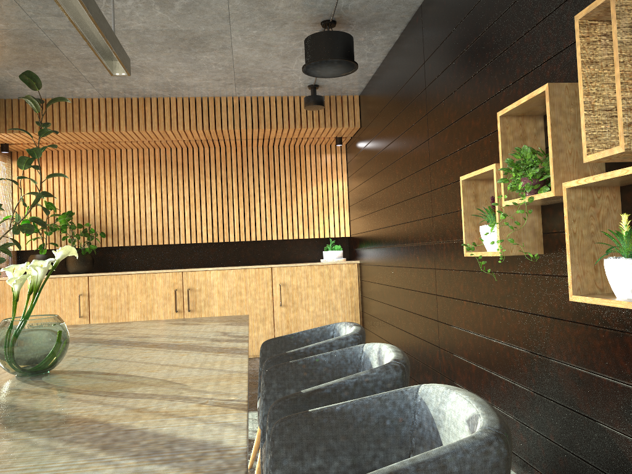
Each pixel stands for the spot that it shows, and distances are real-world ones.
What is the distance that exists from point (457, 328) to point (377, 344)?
1721mm

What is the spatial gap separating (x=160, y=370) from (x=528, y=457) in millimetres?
2187

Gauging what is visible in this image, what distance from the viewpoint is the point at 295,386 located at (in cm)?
273

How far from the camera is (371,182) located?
6.82 m

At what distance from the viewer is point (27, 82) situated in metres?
5.34

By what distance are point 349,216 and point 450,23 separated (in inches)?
181

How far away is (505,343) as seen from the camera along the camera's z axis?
135 inches

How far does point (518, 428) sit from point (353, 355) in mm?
1269

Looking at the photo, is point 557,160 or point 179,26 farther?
point 179,26

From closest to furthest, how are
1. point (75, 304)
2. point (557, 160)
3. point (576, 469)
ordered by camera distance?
point (557, 160) → point (576, 469) → point (75, 304)

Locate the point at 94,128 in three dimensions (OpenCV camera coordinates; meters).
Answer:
(-2.79, -1.37, 6.91)

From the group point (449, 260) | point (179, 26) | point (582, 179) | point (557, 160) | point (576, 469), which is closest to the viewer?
point (582, 179)

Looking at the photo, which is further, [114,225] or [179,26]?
[114,225]

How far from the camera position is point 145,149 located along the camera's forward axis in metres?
8.09

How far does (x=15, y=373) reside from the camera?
2247mm

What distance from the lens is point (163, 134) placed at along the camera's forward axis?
721 centimetres

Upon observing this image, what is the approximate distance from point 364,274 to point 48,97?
4.64m

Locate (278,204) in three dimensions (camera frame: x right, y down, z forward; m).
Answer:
(-0.58, -0.49, 8.29)

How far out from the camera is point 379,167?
6.38 m

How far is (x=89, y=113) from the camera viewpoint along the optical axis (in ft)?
22.7

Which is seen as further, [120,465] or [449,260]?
[449,260]

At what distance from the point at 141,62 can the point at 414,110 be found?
9.61 ft

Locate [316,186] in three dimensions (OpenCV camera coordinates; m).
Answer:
(0.01, -0.79, 8.57)
